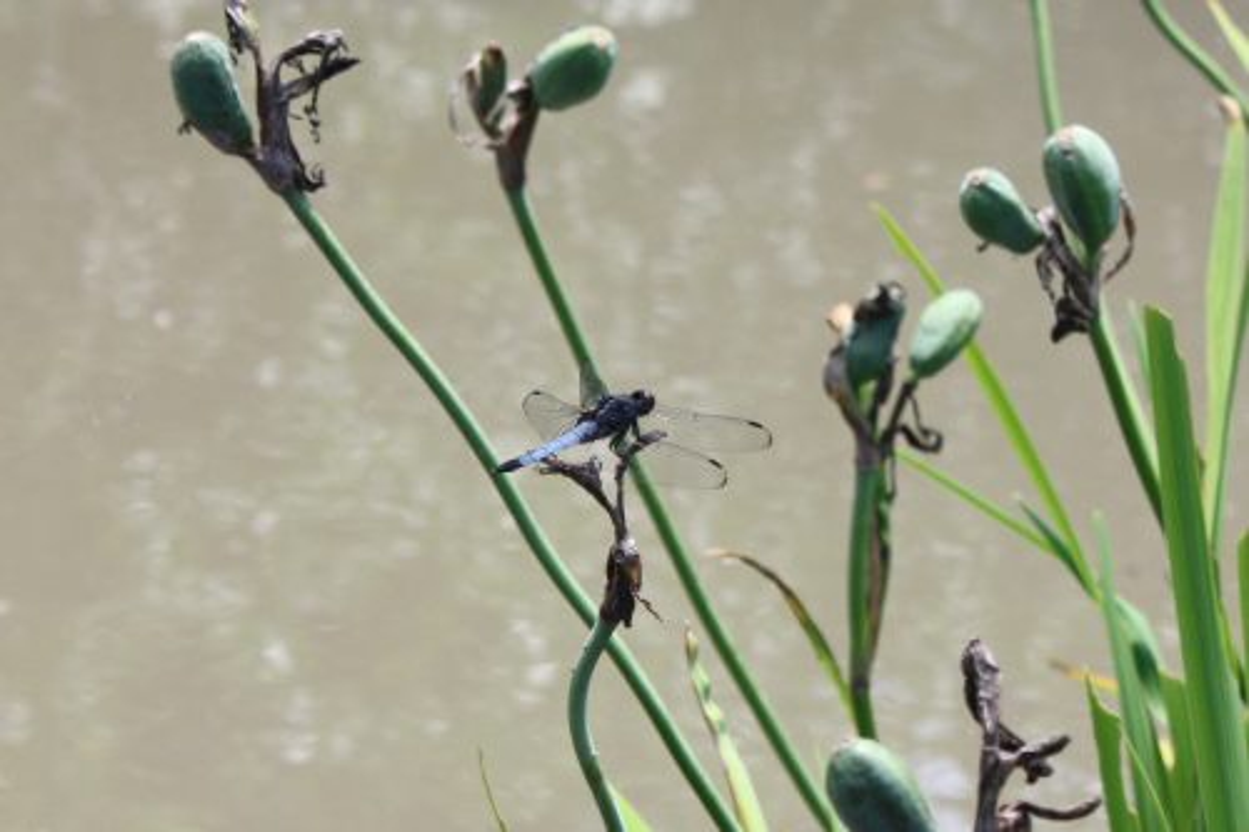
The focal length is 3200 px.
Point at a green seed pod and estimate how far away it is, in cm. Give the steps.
Location: (1085, 183)
Edges: (1070, 126), (1100, 248)
Apparent size = sqrt((1100 - 1070)^2 + (248 - 126)^2) = 126 px
Real size: about 3.6 cm
Distance from the camera = focal length * real size / apparent size = 3200 * 3.6 / 126 = 91.4 cm
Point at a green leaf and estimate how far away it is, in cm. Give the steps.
Location: (1000, 406)
Edges: (880, 206), (1095, 590)
Apparent size = sqrt((1095 - 880)^2 + (590 - 206)^2) = 440 px
Real size: about 15.2 cm
Distance from the camera = focal length * real size / apparent size = 3200 * 15.2 / 440 = 110.5 cm
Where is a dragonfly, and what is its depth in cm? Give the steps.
Location: (638, 423)
Edges: (525, 416), (768, 445)
Apparent size = sqrt((768 - 525)^2 + (445 - 416)^2) = 245 px
Real size: about 7.7 cm
Distance from the camera = focal length * real size / apparent size = 3200 * 7.7 / 245 = 100.6 cm
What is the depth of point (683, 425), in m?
1.04
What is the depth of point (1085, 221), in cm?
91.2
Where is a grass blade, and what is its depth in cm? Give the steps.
Location: (1222, 323)
Edges: (1212, 553), (1237, 118)
Apparent size = sqrt((1237 - 1212)^2 + (553 - 118)^2) = 436 px
Real size: about 14.6 cm
Distance from the camera = focal length * real size / apparent size = 3200 * 14.6 / 436 = 107.2 cm
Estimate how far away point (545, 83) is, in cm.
95.6
